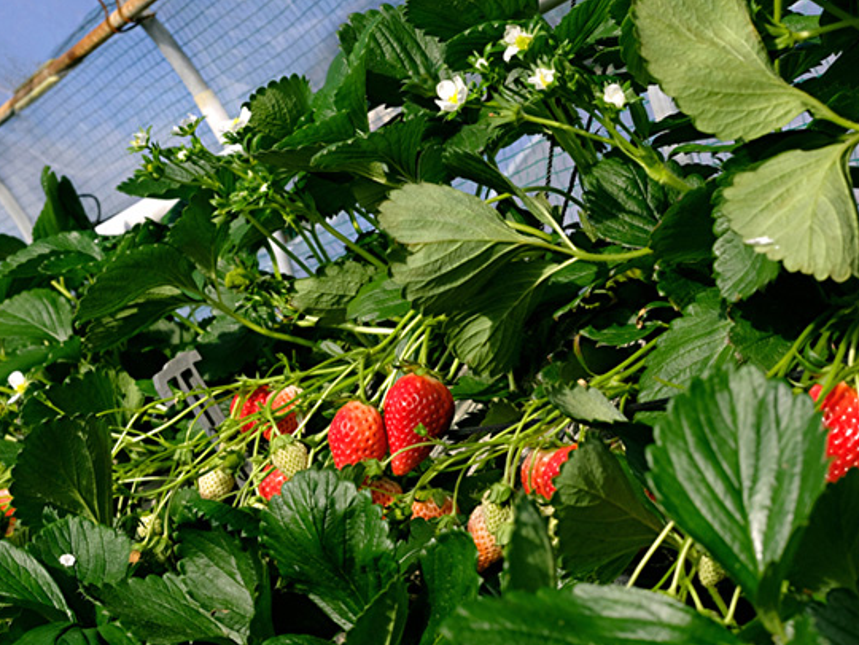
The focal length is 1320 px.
Which is closer to where the photo was taken from, the ripe red strawberry @ (415, 419) or the green stem @ (255, 325)?
The ripe red strawberry.

Which is closer to where the photo was taken from, the surface at (318, 537) or the surface at (627, 610)?
The surface at (627, 610).

1000 millimeters — is the surface at (388, 161) closer than that to the camera? (Y/N)
Y.

For this image, determine the depth of the surface at (148, 626).
525 millimeters.

